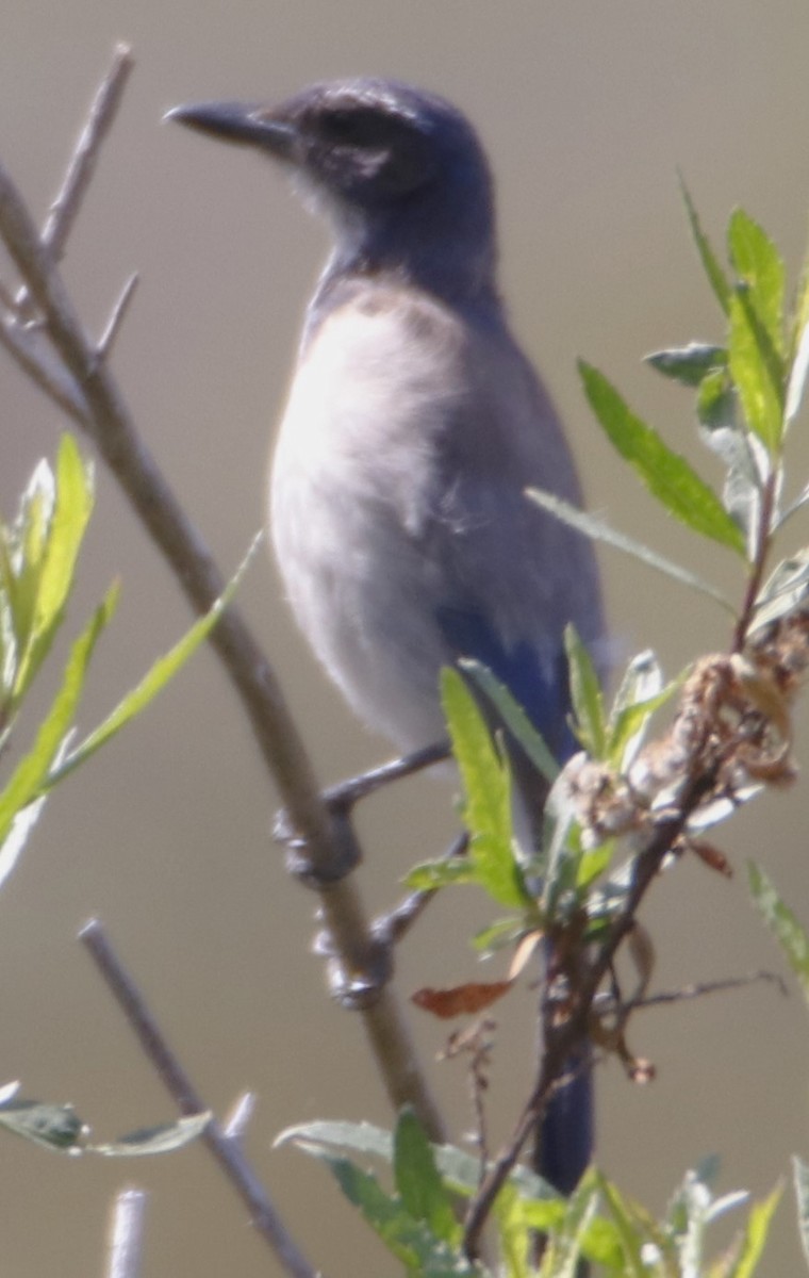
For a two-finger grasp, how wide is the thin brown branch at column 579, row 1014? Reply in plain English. The width across the thin brown branch at column 579, row 1014 works out to 0.8 cm.
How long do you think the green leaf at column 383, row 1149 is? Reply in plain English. Tip to tip, the green leaf at column 383, row 1149 measures about 6.0 cm.
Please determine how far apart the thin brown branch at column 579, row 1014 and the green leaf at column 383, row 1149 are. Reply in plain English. The estimated distance from the green leaf at column 383, row 1149 to the thin brown branch at column 579, row 1014 is 5.8 cm.
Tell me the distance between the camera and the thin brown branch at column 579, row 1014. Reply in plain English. The thin brown branch at column 579, row 1014 is at a depth of 55.9 cm.
